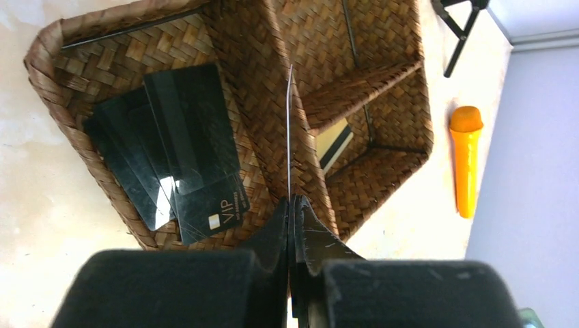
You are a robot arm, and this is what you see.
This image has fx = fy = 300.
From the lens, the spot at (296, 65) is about 0.27 m away.
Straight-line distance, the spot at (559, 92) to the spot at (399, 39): 0.58 m.
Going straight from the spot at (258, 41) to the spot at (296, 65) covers 0.10 m.
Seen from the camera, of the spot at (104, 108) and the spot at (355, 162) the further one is the spot at (355, 162).
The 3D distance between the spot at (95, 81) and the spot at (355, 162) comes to 0.25 m.
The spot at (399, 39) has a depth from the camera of 0.27 m.
